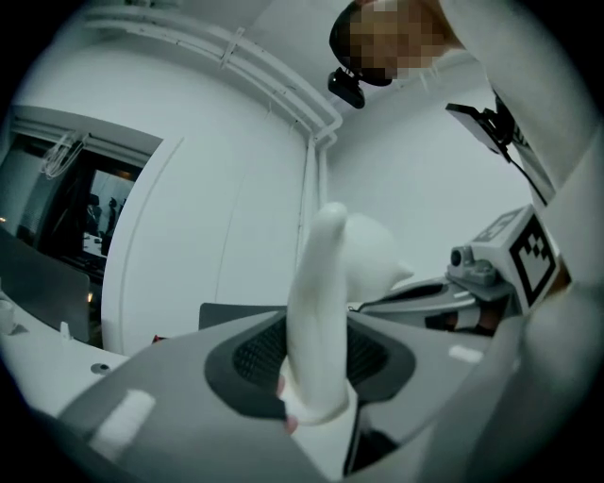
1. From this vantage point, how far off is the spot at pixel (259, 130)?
approximately 101.3 centimetres
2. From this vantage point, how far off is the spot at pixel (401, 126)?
approximately 107.3 centimetres
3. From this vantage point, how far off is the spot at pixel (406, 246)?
approximately 82.2 centimetres
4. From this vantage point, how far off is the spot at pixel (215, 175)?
approximately 73.0 centimetres
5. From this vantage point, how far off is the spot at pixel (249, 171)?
approximately 89.9 centimetres
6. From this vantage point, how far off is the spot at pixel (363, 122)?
approximately 144.4 centimetres
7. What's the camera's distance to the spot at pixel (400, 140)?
approximately 105.5 centimetres
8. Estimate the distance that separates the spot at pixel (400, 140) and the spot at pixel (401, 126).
approximately 22.6 centimetres
